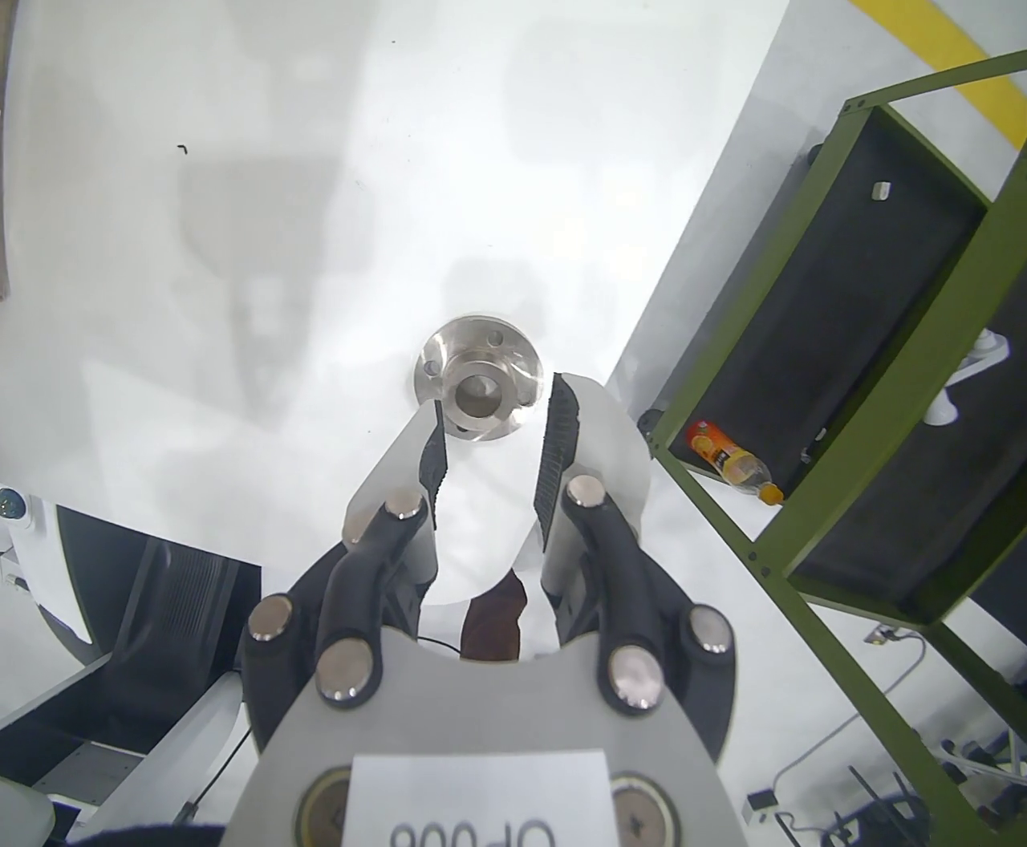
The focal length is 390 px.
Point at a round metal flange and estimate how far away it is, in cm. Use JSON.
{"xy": [479, 362], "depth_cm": 15.8}
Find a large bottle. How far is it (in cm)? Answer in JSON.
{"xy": [743, 472], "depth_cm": 63.5}
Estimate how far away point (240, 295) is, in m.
0.158
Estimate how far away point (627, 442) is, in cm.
9.0
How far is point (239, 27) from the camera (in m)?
0.121
